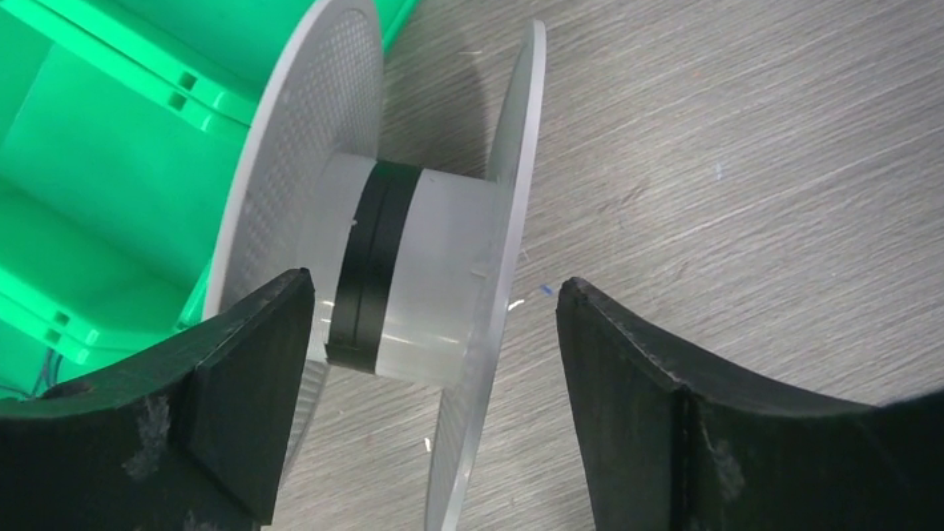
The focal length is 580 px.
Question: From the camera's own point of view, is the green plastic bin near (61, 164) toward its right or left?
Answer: Left

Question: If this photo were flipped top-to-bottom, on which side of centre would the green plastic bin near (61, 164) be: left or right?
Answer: Left

